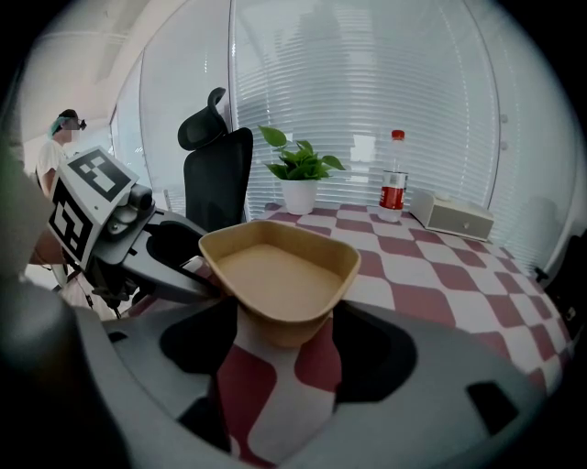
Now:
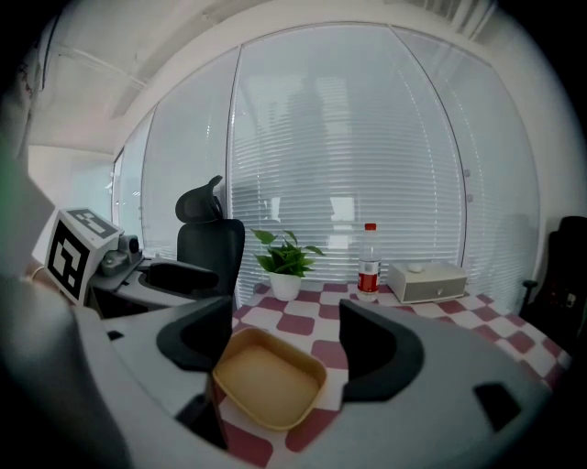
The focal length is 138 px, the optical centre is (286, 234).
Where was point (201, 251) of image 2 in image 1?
[207, 173]
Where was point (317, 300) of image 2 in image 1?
[334, 215]
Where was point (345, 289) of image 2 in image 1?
[364, 210]
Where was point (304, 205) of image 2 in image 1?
[321, 116]
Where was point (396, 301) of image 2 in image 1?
[420, 226]
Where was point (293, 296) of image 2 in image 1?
[308, 209]
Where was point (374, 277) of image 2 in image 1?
[400, 191]
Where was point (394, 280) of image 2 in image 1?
[419, 206]
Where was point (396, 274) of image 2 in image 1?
[422, 197]
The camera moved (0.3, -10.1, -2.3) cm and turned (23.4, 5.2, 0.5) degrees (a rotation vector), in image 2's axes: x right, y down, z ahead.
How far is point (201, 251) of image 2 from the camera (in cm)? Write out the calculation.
Same point in image 1: (207, 173)
Lens distortion: too large to triangulate
Depth by eye ~ 50.0 cm
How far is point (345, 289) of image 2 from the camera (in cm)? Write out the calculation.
Same point in image 1: (364, 210)
Lens distortion: too large to triangulate
Depth by eye ~ 43.6 cm
